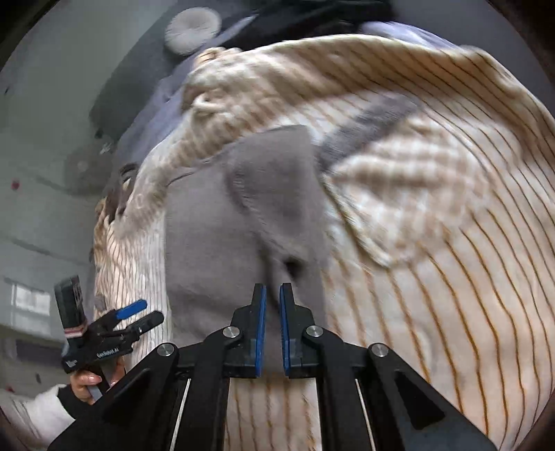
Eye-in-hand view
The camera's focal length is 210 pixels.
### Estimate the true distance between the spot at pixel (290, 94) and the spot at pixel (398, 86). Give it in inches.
5.9

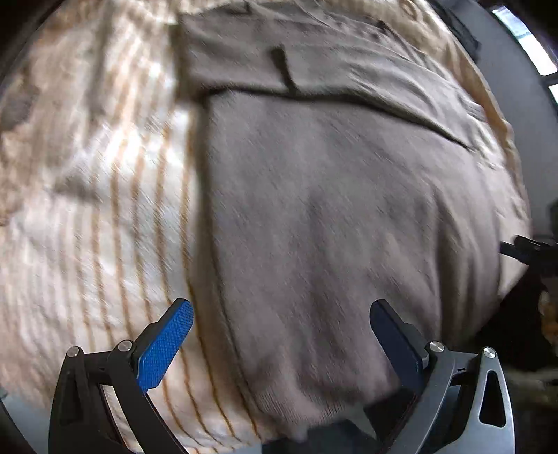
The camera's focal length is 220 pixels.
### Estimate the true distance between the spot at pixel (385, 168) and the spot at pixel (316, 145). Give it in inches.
2.9

